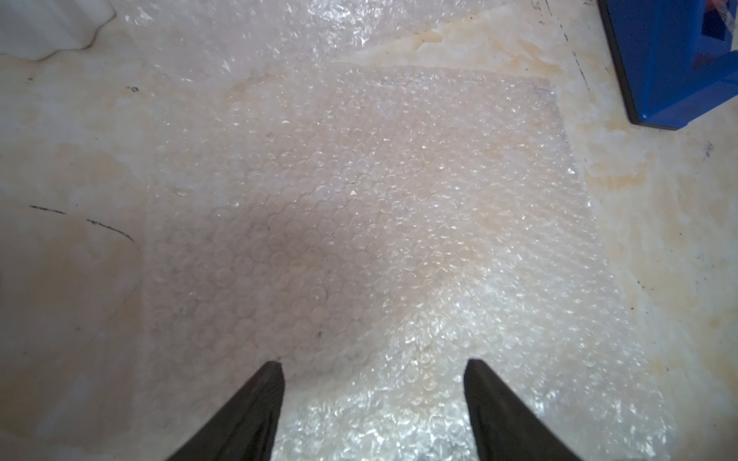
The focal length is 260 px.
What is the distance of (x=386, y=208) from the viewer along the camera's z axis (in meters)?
0.17

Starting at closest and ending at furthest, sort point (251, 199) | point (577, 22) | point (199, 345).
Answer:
point (199, 345), point (251, 199), point (577, 22)

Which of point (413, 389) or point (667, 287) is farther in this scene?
point (667, 287)

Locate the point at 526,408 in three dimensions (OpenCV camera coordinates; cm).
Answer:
(4.2, 4.5, 6.9)

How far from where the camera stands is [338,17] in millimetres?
161

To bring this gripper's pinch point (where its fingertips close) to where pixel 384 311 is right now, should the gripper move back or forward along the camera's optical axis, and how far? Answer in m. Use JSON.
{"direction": "forward", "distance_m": 0.057}

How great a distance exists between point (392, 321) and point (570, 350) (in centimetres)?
12.9

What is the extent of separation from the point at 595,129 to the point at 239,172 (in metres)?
0.29

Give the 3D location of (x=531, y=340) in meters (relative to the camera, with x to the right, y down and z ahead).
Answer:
(0.105, 0.070, 0.171)

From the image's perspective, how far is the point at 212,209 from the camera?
0.14m

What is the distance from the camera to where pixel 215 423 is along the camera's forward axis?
66mm

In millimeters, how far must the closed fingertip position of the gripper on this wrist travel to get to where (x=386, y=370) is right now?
56

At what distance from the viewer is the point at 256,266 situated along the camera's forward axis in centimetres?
14.1

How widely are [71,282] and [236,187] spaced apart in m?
0.08

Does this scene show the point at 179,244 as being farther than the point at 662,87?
No

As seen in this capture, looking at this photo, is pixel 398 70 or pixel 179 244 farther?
pixel 398 70

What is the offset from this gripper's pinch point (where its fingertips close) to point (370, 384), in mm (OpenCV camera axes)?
(-1, 30, 47)

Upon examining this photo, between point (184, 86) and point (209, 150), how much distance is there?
1.60 inches

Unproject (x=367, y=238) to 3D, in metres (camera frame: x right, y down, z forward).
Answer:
(-0.003, 0.006, 0.159)

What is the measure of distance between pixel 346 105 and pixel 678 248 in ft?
0.99

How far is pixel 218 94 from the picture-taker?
156 mm

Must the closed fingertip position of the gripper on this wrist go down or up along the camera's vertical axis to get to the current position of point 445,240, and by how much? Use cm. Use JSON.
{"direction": "up", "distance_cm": 4.3}

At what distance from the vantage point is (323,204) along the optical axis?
0.16 meters

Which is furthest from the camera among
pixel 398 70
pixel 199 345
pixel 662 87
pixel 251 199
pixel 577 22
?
pixel 577 22

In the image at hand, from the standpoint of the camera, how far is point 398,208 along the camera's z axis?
0.17 m

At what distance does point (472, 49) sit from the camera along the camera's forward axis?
216 mm

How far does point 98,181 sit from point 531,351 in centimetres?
26.6
